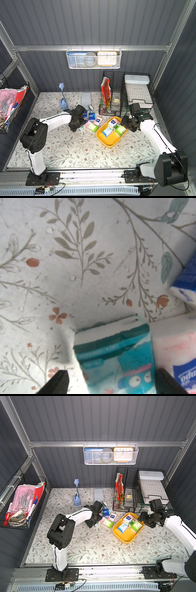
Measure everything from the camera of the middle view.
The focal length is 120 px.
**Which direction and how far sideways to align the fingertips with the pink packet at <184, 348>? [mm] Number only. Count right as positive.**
53

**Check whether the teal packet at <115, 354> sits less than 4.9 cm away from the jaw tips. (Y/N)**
Y

